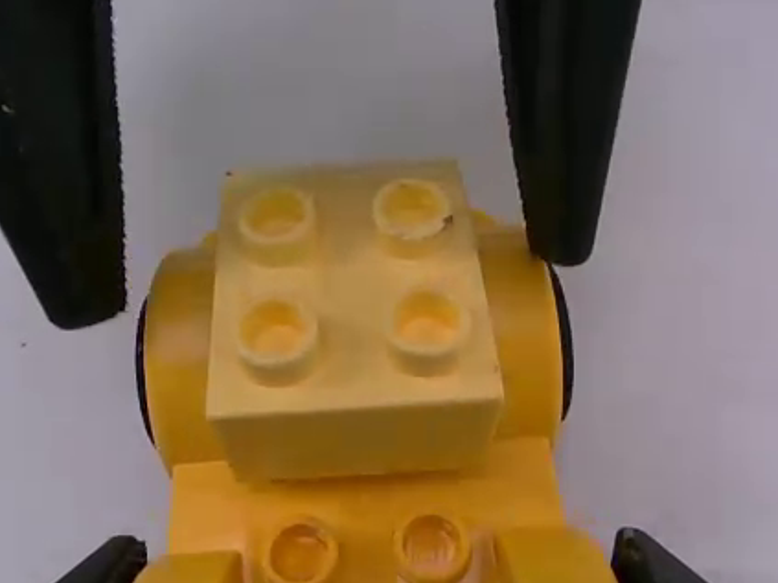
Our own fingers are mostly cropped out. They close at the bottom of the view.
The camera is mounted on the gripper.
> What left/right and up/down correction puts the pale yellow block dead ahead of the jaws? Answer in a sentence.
Before approaching the pale yellow block, the arm must first move 0.3 cm left and 3.8 cm up.
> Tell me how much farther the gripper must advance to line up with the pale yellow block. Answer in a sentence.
To be level with the pale yellow block, the gripper must still advance 0.7 cm.
